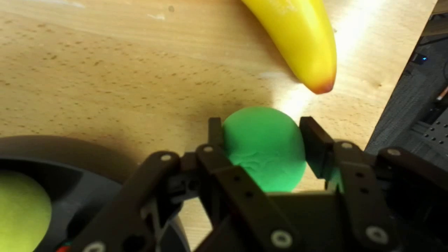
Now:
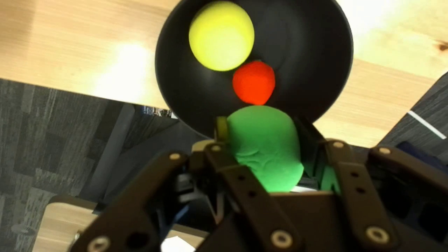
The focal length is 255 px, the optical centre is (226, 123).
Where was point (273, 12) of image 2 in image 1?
[68, 181]
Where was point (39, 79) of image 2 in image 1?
out of view
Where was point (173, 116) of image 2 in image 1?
hidden
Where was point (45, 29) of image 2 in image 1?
out of view
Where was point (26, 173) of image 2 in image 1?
out of view
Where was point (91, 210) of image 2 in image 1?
out of view
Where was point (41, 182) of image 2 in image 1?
out of view
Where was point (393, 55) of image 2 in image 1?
hidden
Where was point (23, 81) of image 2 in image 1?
out of view
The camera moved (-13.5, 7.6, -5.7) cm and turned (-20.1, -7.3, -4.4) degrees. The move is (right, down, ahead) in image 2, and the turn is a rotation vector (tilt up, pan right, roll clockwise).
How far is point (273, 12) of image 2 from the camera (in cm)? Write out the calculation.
In image 1: (68, 181)
Lens distortion: small
With the camera's turn undone = (68, 181) rotated by (20.1, 7.3, 4.4) degrees = (111, 79)
Disparity in x = 111 - 273 = -162 px
Pixels from centre = 111 - 226 = -115 px
Depth = (focal length * move right - pixels from centre * move ahead) / disparity = (255 * (-13.5) - (-115) * (-5.7)) / (-162) = (-3442.5 - 655.5) / (-162) = -4098 / (-162) = 25.3 cm
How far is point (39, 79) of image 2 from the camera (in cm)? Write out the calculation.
In image 1: out of view, so can't triangulate
Depth ≈ 30.1 cm
